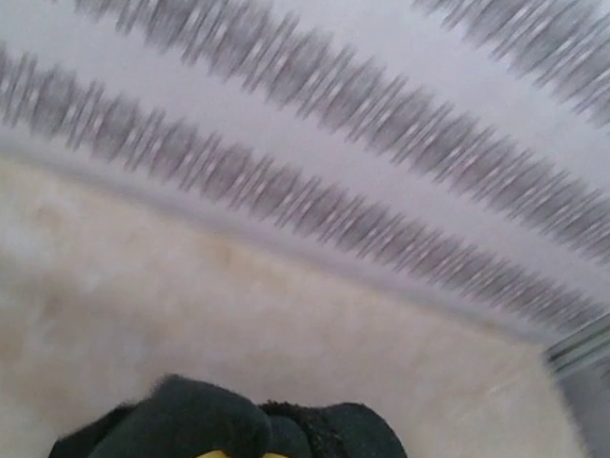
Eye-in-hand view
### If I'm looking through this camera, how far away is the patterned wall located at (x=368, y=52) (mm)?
~519 millimeters.

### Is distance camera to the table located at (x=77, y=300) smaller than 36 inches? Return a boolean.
True

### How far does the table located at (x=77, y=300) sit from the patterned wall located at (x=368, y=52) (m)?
~0.332 meters.

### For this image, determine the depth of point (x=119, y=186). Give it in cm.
~57.9 centimeters.

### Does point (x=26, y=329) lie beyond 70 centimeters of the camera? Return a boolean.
False

